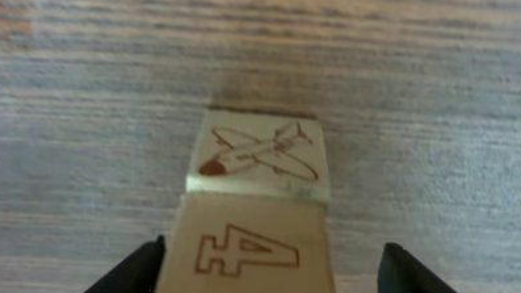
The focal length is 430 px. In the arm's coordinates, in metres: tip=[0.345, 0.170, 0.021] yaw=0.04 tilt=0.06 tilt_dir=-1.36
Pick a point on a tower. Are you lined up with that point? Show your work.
Tower: pixel (250, 239)
Where the gripper would land: (271, 174)
Offset right in the image: about -0.004 m
Offset up in the image: about 0.017 m (measured parallel to the ground, though from here the point appears below the landing spot)
Image right, in the arm's axes = (cos(yaw), sin(yaw)) = (cos(0.04), sin(0.04)) = (0.999, 0.040)
Image up, in the arm's axes = (-sin(yaw), cos(yaw)) = (-0.040, 0.999)
Move = offset right * image right + offset up * image up = -0.004 * (0.999, 0.040) + 0.017 * (-0.040, 0.999) = (-0.005, 0.017) m
New position = tip + move = (0.345, 0.170) + (-0.005, 0.017) = (0.340, 0.187) m
Distance to move = sqrt((-0.005)^2 + 0.017^2) = 0.018 m
Lined up (within 0.02 m)? 0.018 < 0.02, so yes
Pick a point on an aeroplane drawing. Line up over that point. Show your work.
Aeroplane drawing: pixel (256, 155)
Where the gripper would land: (271, 174)
Offset right in the image: about -0.004 m
Offset up in the image: about 0.021 m
Image right, in the arm's axes = (cos(yaw), sin(yaw)) = (cos(0.04), sin(0.04)) = (0.999, 0.040)
Image up, in the arm's axes = (-sin(yaw), cos(yaw)) = (-0.040, 0.999)
Move = offset right * image right + offset up * image up = -0.004 * (0.999, 0.040) + 0.021 * (-0.040, 0.999) = (-0.005, 0.021) m
New position = tip + move = (0.345, 0.170) + (-0.005, 0.021) = (0.340, 0.191) m
Distance to move = sqrt((-0.005)^2 + 0.021^2) = 0.022 m
Lined up to begin with (within 0.02 m)? 0.022 >= 0.02, so no
